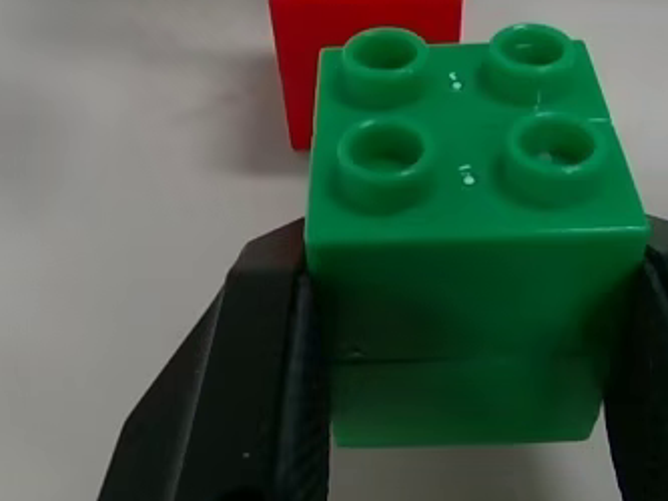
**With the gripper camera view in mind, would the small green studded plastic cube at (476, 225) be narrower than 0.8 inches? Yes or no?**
No.

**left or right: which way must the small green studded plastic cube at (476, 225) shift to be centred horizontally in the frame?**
Left.

